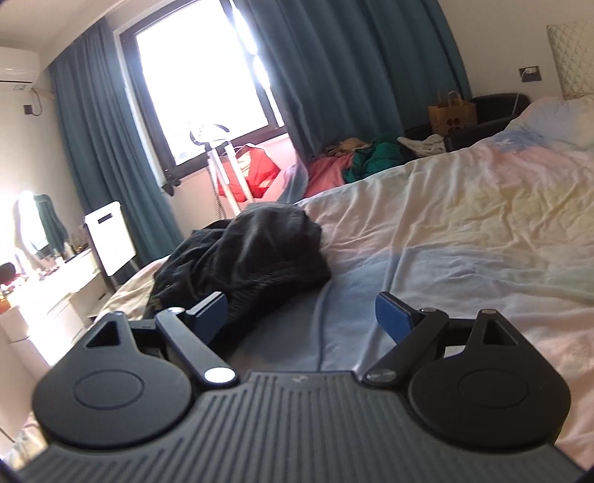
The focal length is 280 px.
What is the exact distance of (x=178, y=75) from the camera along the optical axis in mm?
1666

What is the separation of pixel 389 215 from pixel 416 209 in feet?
0.197

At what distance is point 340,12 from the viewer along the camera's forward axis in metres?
1.380

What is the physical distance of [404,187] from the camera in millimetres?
651

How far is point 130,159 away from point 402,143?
68.92 inches

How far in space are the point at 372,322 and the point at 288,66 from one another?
157.6 cm

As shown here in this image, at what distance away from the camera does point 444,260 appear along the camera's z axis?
356mm

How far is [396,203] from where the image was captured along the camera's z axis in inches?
23.55

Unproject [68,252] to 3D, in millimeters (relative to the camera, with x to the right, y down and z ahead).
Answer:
(-1531, 142, 1318)

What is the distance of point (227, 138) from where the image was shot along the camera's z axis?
1373mm

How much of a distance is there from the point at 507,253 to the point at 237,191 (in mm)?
1347

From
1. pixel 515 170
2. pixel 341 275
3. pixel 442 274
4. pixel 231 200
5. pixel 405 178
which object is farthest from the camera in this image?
pixel 231 200

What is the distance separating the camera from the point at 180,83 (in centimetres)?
168.7

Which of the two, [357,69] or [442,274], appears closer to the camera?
[442,274]

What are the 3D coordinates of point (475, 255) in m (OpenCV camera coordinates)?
(0.246, 0.036, 0.339)

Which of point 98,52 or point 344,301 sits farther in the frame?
point 98,52

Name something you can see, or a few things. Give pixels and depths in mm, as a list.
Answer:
- dark garment (245, 256): 395 mm
- bed (464, 230): 417 mm

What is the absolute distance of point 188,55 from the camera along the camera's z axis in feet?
5.329
